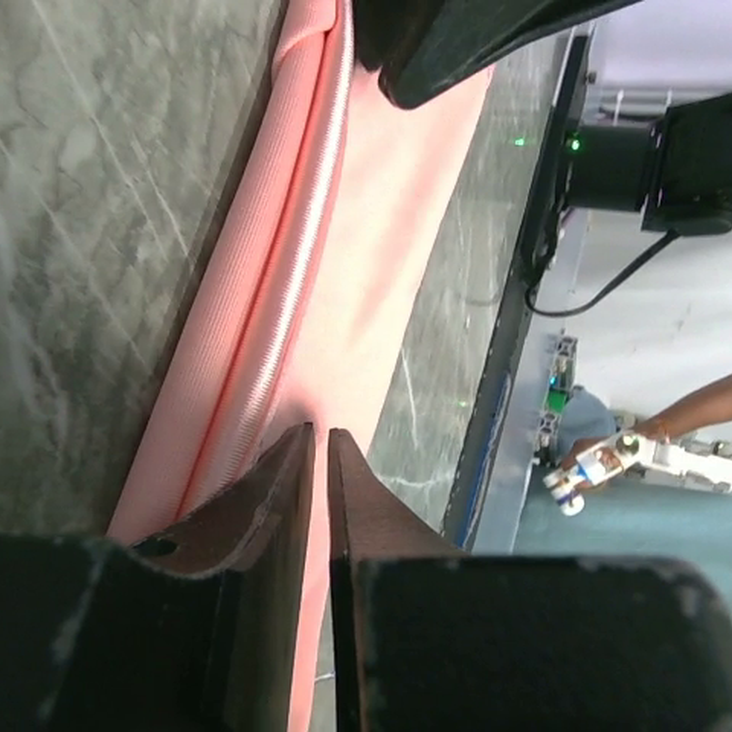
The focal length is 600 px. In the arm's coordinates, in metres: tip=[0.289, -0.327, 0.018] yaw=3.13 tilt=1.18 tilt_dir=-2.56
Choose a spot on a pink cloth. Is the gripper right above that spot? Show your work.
Pink cloth: pixel (394, 179)
Spot straight below the gripper: (284, 433)
Offset right in the picture ≈ 0.046 m
Offset up in the picture ≈ 0.061 m
Picture right, in the arm's axes = (cos(yaw), sin(yaw)) = (cos(3.13), sin(3.13)) = (-1.000, 0.012)
Picture up, in the arm's axes = (-sin(yaw), cos(yaw)) = (-0.012, -1.000)
Move = offset right × picture right + offset up × picture up = 0.046 × (-1.000, 0.012) + 0.061 × (-0.012, -1.000) = (-0.047, -0.060) m
Target = tip + move = (0.289, -0.327) + (-0.047, -0.060) = (0.242, -0.387) m
Distance to move = √((-0.047)² + (-0.060)²) = 0.076 m
Lined up (within 0.02 m)? 0.076 ≥ 0.02, so no
